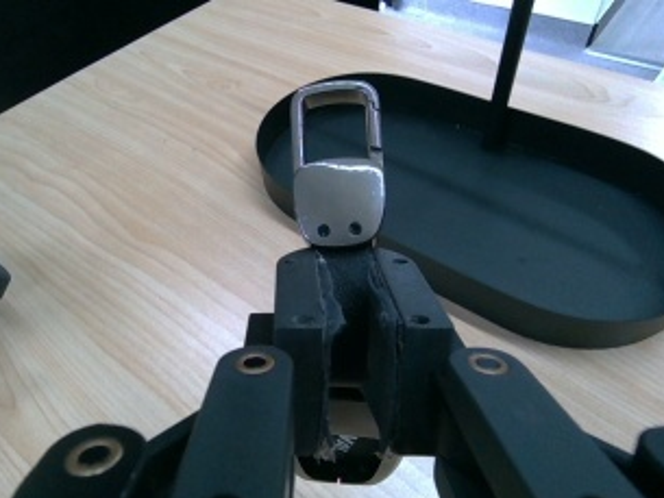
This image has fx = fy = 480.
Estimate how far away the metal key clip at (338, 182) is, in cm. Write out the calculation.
Actual span ≈ 3.4 cm
Endpoints: (334, 81), (341, 244)
Span in pixels = √((341 - 334)² + (244 - 81)²) = 163 px
Depth = focal length · actual span / span in pixels = 480 · 3.4 / 163 = 10.0 cm
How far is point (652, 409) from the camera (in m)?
0.230
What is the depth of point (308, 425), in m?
0.078
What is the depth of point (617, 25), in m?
1.560
